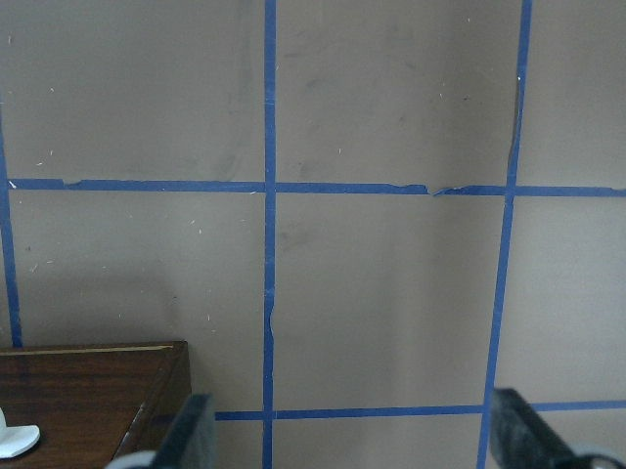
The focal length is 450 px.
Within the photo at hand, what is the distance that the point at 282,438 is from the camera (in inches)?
19.02

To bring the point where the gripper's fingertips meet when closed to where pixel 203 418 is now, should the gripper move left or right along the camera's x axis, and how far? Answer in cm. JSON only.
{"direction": "left", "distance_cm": 4.4}

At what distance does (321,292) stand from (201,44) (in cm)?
25.7

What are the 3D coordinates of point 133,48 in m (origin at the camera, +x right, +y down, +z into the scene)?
(-0.159, -0.166, 0.399)

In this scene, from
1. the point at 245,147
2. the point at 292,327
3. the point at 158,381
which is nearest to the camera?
the point at 158,381

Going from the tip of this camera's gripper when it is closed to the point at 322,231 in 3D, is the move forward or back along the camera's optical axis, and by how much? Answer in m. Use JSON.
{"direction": "forward", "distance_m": 0.284}

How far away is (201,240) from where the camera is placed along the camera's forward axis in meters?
0.44

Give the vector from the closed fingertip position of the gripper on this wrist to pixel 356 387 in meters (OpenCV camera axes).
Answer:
(0.032, 0.102, 0.318)

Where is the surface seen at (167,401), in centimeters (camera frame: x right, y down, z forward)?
(-12.2, 13.8, 37.8)

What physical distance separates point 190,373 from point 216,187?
0.19 m

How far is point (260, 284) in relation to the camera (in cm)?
45.0

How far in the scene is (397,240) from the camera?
45.2 cm

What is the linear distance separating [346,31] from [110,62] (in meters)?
0.21

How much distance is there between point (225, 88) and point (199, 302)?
0.674 feet

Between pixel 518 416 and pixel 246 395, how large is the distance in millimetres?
386

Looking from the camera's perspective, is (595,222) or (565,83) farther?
(595,222)

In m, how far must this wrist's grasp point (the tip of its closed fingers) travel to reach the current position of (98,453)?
0.23

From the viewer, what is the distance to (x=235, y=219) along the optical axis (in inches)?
17.14

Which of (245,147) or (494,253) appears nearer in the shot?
(245,147)

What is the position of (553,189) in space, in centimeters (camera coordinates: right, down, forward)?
(23.9, -4.7, 45.4)

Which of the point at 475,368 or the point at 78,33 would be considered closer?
the point at 78,33

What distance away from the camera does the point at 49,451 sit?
30.6 centimetres

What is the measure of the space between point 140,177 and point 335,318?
233 mm

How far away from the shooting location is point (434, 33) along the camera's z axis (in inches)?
16.39

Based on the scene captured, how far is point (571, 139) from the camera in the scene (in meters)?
0.45

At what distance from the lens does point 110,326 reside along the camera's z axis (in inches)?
17.55

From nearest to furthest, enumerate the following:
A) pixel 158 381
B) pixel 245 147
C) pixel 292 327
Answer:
pixel 158 381 → pixel 245 147 → pixel 292 327
